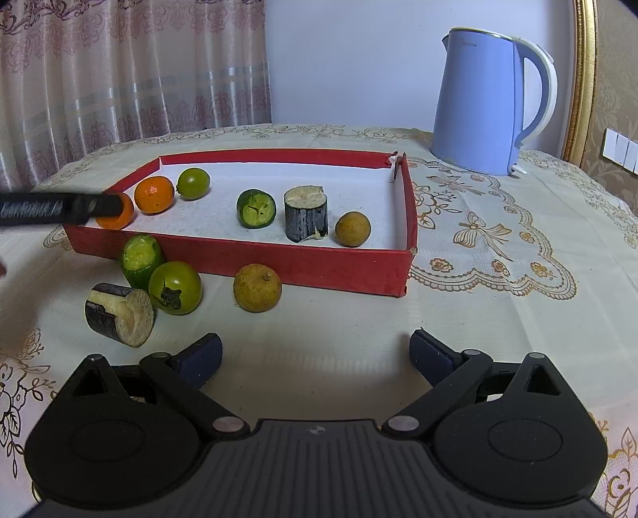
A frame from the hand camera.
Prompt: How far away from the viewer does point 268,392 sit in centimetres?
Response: 13.3 centimeters.

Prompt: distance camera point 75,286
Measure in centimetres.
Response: 19.3 centimeters.

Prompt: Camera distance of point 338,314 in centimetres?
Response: 17.5 centimeters.

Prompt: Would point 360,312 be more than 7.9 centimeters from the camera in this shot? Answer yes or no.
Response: Yes.

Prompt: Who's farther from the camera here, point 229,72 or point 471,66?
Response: Point 229,72.

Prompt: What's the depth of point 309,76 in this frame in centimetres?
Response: 107.5 centimeters.

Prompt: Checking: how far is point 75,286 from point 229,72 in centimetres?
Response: 121.1 centimeters.

